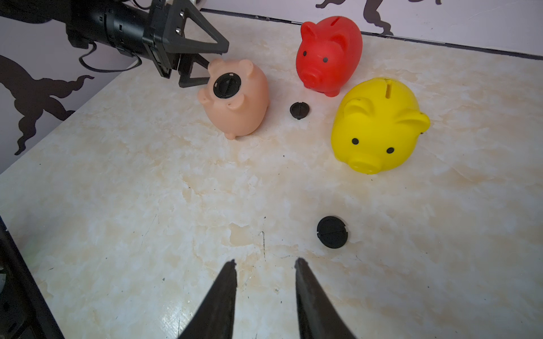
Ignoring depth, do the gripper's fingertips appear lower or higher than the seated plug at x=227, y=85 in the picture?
In the picture, the gripper's fingertips appear lower than the seated plug at x=227, y=85.
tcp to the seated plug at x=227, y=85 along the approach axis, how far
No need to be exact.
About 0.24 m, forward only.
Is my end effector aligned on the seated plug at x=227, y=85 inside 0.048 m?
No
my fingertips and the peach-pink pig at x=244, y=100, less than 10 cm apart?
No
